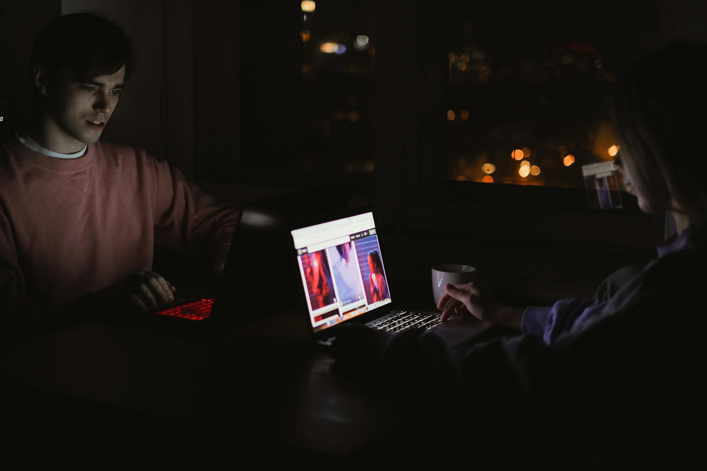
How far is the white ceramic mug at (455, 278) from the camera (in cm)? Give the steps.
Endpoints: (431, 279), (476, 279)
Actual span ≈ 10.5 cm
Span in pixels = 476 - 431 = 45 px
Focal length ≈ 660 px
Distance from the camera = focal length · actual span / span in pixels = 660 · 10.5 / 45 = 154.0 cm
